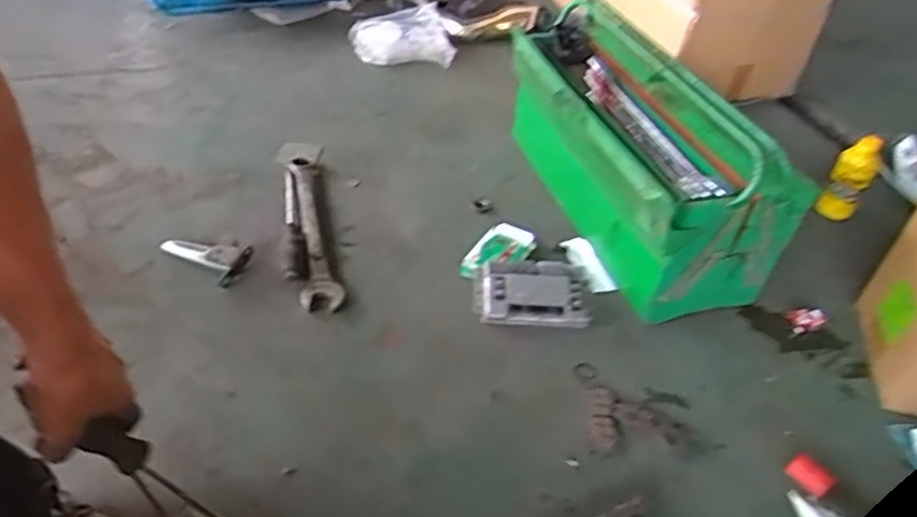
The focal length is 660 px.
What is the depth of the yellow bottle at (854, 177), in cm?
121.8
